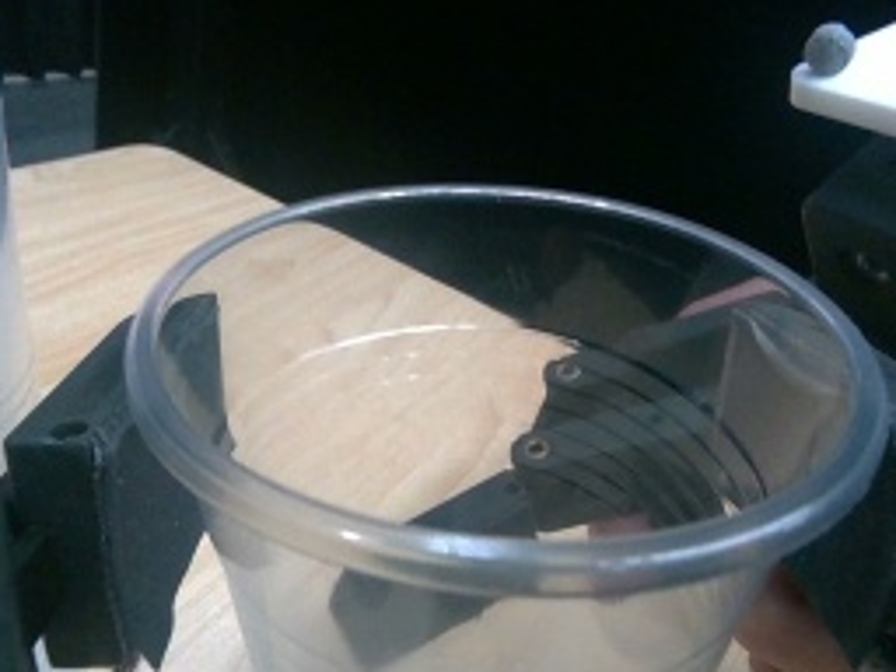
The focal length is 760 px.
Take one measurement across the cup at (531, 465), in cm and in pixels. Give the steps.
True size: about 6.2 cm
Edges: (169, 465), (873, 465)
Size in pixels = 873 - 169 = 704 px
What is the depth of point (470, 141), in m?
1.058
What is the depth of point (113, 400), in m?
0.079
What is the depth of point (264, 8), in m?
1.310
